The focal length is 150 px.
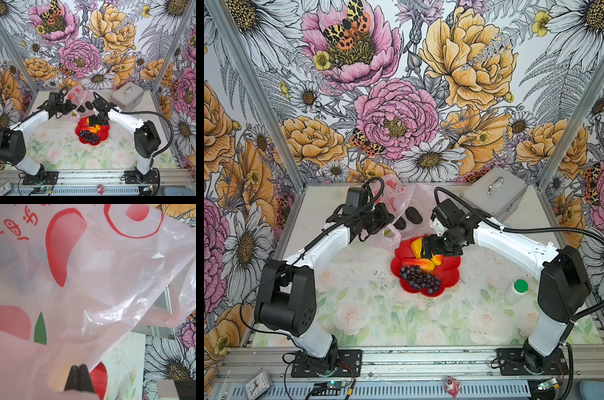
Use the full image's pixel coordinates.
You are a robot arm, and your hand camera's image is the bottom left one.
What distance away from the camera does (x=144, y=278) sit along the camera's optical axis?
14.2cm

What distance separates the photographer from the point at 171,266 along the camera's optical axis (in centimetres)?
14.0

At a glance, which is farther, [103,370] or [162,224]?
[103,370]

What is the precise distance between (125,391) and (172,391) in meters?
0.443

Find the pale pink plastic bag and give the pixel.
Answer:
(34, 255)

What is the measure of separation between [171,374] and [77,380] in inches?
31.01

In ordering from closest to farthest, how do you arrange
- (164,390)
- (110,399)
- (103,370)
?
(164,390)
(103,370)
(110,399)

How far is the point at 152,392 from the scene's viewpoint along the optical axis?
768 millimetres

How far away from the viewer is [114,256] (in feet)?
0.469

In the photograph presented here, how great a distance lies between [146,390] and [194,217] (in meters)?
0.721

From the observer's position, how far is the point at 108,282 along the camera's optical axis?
0.466 ft

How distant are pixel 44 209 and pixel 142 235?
9.4 centimetres

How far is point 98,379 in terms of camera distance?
13.41 inches

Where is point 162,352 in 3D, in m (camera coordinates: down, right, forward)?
(0.221, 0.303, 0.761)

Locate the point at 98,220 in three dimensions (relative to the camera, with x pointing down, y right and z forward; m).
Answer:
(-0.073, 0.000, 0.135)

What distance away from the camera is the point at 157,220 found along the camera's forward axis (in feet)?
0.439

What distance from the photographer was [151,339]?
2.604 ft

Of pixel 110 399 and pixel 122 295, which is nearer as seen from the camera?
pixel 122 295
